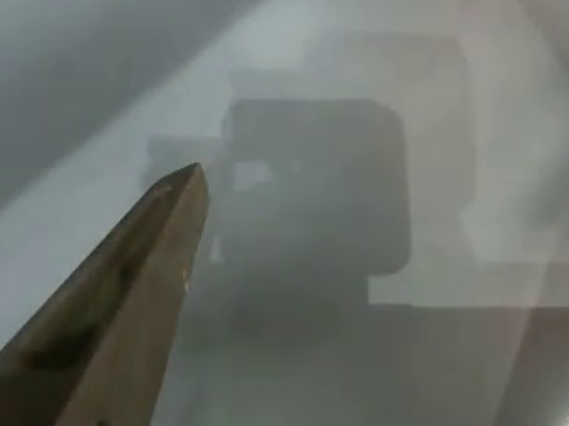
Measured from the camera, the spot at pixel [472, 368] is 13.5 cm away.
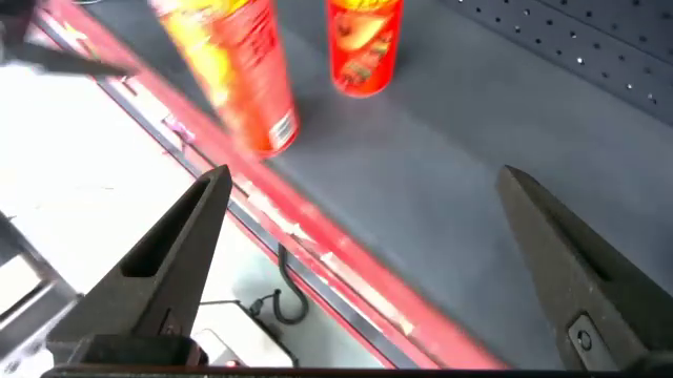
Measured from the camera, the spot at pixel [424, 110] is 35.9 cm away.
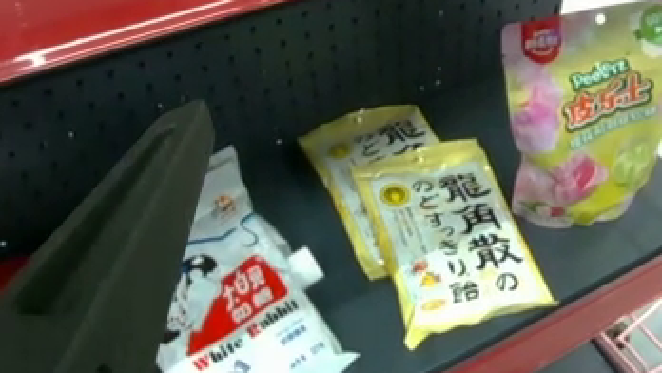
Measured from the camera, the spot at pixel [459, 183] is 58.0 cm away.
